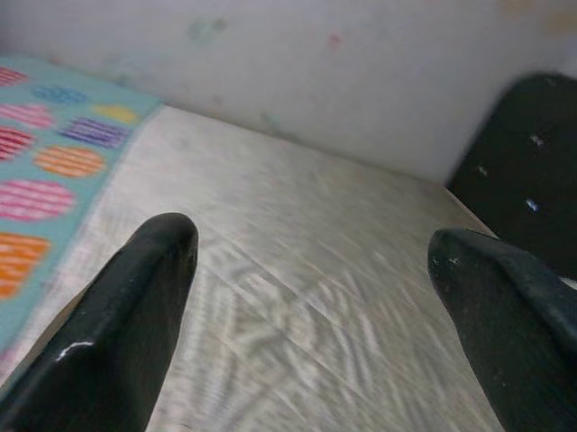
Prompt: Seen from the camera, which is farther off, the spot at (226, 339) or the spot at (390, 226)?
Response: spot at (390, 226)

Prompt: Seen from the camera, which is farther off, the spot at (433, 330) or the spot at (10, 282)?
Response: spot at (433, 330)

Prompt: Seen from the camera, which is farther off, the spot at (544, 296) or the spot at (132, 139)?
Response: spot at (132, 139)

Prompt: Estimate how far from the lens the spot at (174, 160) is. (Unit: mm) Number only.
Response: 904

